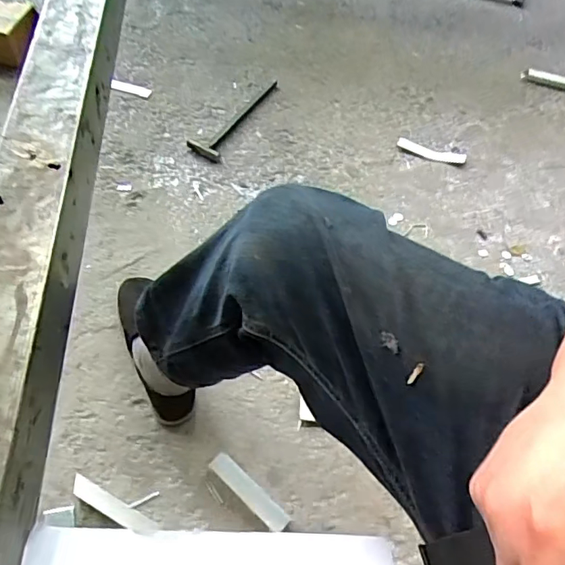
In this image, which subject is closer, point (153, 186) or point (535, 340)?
point (535, 340)

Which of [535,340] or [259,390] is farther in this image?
[259,390]

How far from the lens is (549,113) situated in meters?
1.41

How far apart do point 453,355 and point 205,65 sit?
3.855 ft

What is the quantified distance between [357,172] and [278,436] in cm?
65.1

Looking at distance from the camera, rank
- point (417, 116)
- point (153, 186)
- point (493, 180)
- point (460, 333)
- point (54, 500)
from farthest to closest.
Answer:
1. point (417, 116)
2. point (493, 180)
3. point (153, 186)
4. point (54, 500)
5. point (460, 333)

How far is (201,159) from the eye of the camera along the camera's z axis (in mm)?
1161

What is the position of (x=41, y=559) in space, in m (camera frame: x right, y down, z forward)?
(-0.187, 0.216, 0.403)

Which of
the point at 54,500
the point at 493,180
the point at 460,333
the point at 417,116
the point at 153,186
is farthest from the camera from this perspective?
the point at 417,116

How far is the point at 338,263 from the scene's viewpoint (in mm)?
404

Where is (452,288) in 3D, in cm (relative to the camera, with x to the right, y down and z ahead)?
(13.0, 0.5, 39.6)

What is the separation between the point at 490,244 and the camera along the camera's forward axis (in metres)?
1.08

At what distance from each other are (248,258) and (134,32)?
1159mm

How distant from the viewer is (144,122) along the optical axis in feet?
3.98

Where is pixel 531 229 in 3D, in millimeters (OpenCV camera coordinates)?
(534, -114, 1112)

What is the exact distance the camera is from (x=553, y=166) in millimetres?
1251

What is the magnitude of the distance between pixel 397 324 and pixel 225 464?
0.50m

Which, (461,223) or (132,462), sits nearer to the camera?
(132,462)

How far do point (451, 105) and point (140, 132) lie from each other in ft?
2.68

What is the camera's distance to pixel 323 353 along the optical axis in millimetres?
416

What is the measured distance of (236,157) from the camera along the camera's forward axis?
1.18m

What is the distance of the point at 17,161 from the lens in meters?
0.53

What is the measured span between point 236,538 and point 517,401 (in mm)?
246
